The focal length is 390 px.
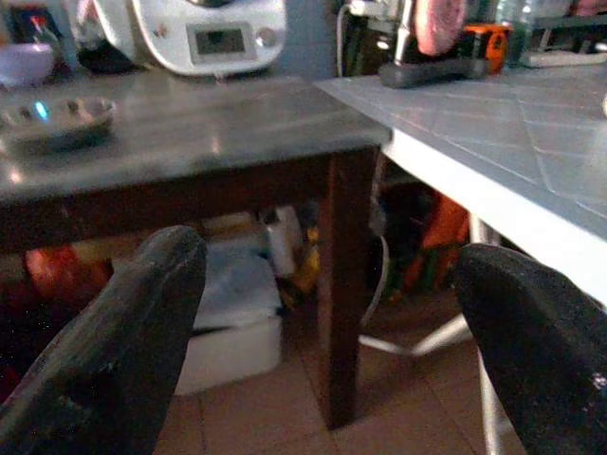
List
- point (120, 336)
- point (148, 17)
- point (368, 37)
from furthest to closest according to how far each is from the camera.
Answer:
point (368, 37) > point (148, 17) > point (120, 336)

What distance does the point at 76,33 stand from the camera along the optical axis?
2.824 feet

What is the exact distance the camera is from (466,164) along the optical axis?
0.379 meters

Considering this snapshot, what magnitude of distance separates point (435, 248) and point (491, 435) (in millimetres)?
497

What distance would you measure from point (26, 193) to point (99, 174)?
6.8 cm

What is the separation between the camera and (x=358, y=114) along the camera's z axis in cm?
54.3

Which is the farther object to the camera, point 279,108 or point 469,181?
point 279,108

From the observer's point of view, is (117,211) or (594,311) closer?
(594,311)

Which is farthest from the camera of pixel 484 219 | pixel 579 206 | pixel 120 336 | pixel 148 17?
pixel 148 17

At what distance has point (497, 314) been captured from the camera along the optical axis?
84mm

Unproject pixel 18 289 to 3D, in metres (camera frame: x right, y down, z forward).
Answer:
(-0.732, 0.158, 0.989)

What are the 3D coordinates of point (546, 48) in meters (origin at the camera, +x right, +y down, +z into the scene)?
(0.539, -0.399, 0.854)

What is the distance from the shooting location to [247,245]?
104.0 cm

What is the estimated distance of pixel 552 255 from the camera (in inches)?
11.58

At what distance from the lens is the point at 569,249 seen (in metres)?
0.280

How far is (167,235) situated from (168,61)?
741 millimetres

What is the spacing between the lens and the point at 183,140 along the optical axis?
1.570ft

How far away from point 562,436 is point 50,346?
8.7 centimetres

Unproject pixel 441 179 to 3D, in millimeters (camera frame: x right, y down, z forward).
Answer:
(145, -51, 410)

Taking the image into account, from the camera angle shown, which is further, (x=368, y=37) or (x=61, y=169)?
(x=368, y=37)

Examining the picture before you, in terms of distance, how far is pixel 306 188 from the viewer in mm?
510

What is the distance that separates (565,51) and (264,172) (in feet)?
2.586

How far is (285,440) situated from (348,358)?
30.0 centimetres
